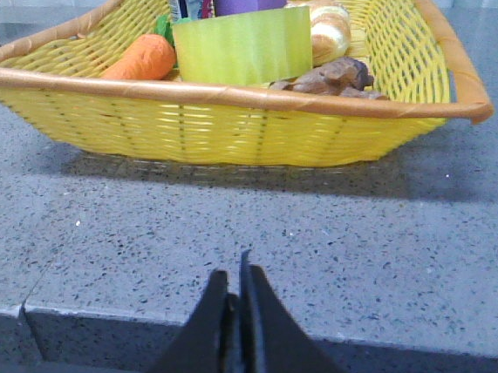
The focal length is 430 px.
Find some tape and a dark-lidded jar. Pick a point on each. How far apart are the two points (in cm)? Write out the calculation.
Tape: pixel (242, 44), depth ≈ 30.7 cm
Dark-lidded jar: pixel (187, 2), depth ≈ 43.7 cm
Gap in the image plane ≈ 9.9 cm
Depth gap = 43.7 - 30.7 = 13.0 cm
Distance = √(gap in the image plane² + depth gap²) = √(9.9² + 13.0²) = 16.3 cm
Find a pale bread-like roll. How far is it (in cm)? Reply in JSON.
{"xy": [329, 30], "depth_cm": 39.7}
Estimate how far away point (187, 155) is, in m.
0.28
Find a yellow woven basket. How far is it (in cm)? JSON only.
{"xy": [214, 125], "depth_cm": 24.5}
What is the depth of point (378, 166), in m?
0.28
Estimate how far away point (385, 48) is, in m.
0.39
